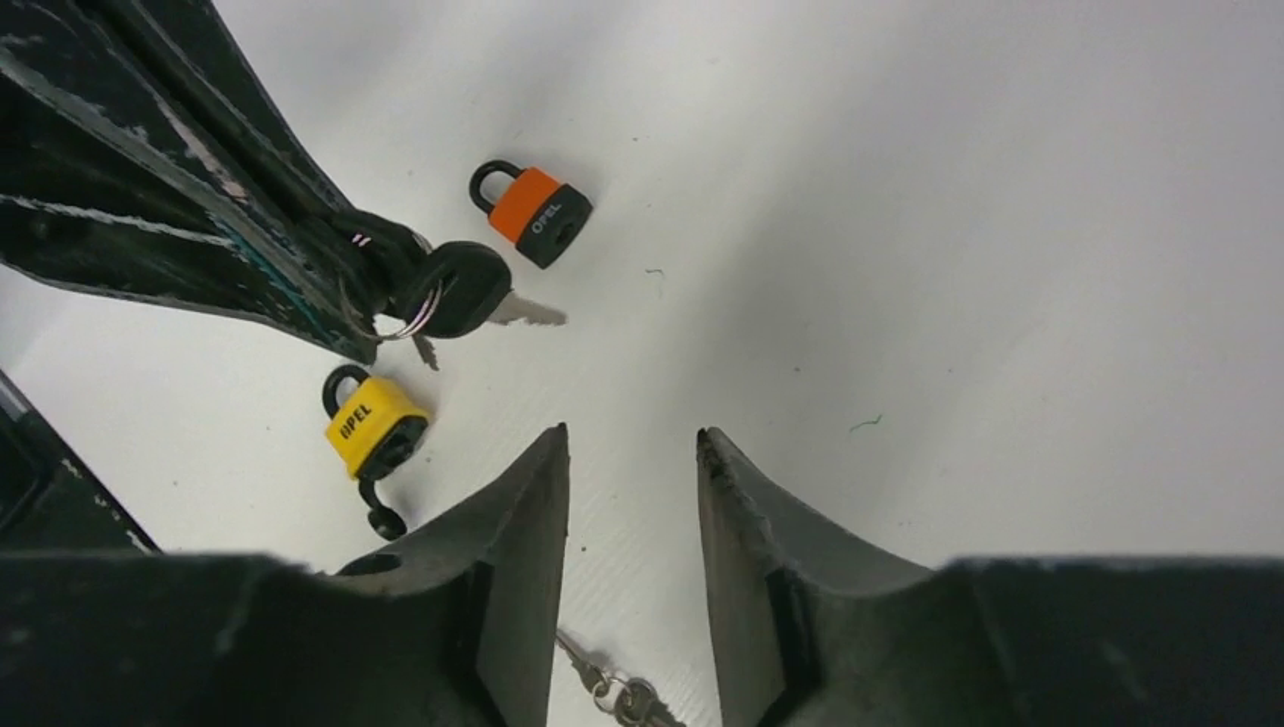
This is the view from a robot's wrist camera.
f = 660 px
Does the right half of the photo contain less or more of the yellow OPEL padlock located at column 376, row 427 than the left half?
less

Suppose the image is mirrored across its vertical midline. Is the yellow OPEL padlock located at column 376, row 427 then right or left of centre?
right

